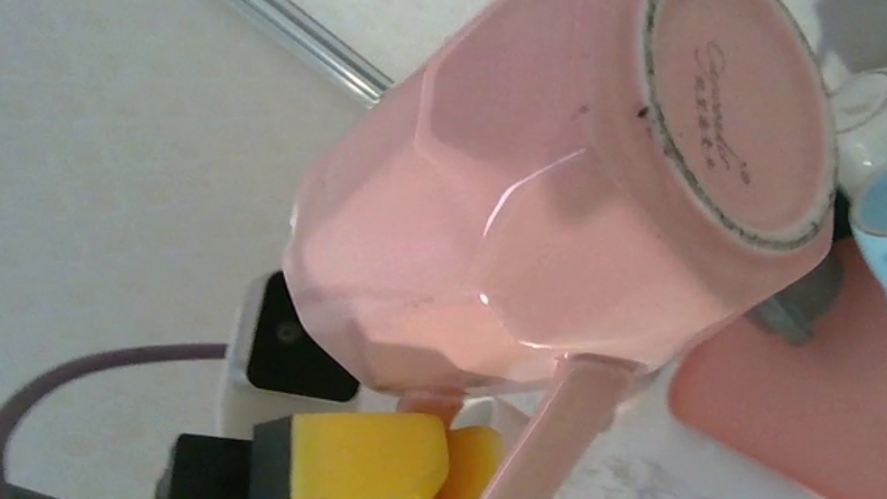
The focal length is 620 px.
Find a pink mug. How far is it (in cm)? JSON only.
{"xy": [499, 212], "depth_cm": 8.8}
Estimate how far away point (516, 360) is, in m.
0.11
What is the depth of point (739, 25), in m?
0.09
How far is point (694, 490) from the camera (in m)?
0.46
